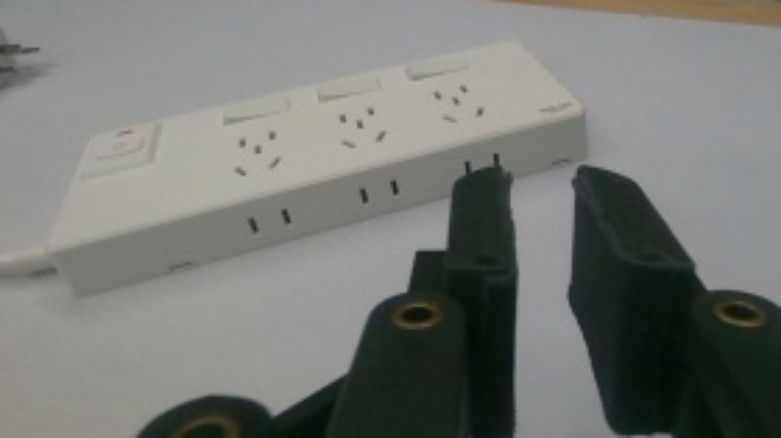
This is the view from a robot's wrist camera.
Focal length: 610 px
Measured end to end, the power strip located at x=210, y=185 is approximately 8.4 in.
